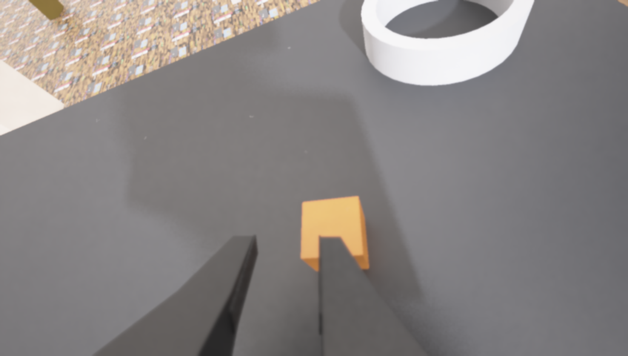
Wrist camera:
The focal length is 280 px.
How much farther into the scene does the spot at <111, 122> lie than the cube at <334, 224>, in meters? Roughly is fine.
0.12 meters
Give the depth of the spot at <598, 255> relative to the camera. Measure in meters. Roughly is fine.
0.10 meters
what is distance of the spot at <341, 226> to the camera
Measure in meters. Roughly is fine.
0.11 meters
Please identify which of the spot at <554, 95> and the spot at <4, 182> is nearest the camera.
the spot at <554, 95>
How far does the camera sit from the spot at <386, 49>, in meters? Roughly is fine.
0.16 meters
